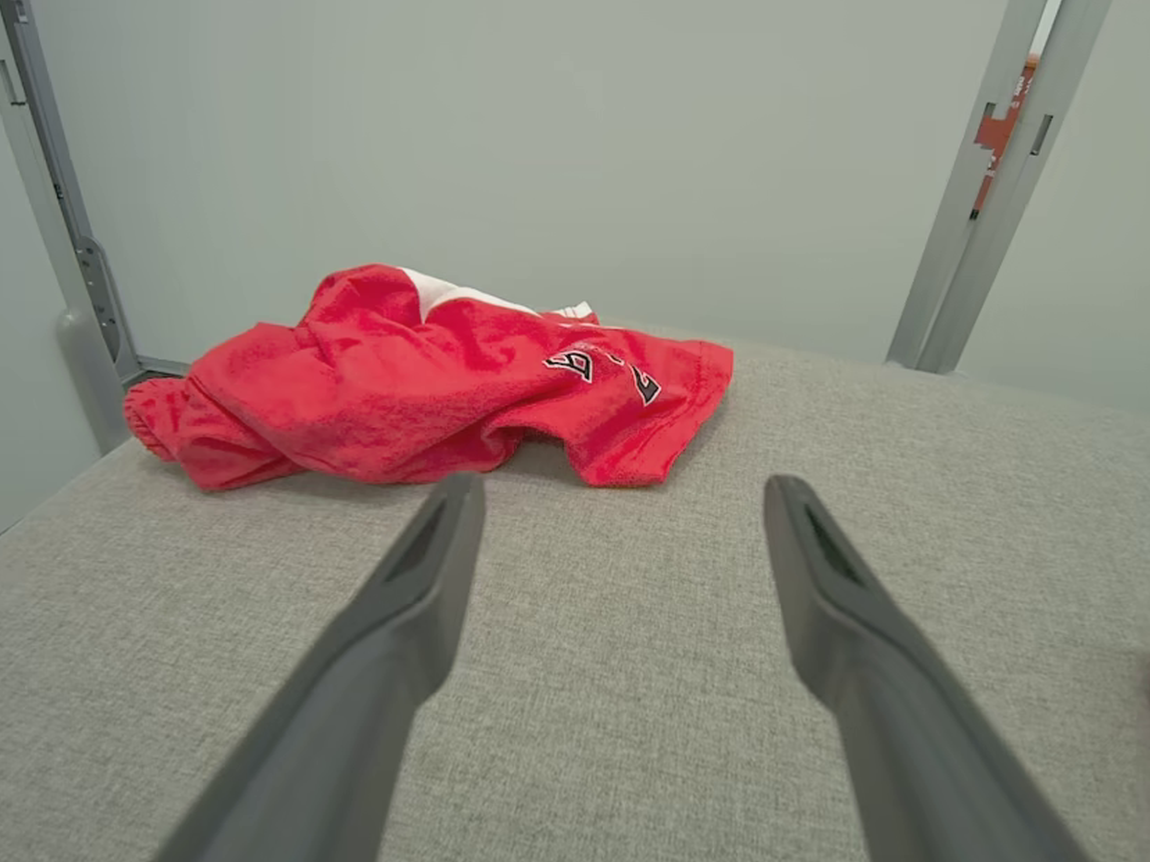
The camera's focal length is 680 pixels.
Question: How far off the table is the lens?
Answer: approx. 188 millimeters

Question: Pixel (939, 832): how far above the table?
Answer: approx. 130 millimeters

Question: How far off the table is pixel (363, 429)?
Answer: approx. 32 millimeters

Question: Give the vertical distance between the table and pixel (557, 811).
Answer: approx. 0 millimeters

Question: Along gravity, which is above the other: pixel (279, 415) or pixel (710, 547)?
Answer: pixel (279, 415)

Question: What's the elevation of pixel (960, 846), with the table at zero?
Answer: approx. 131 millimeters

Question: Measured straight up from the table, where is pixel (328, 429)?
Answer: approx. 33 millimeters

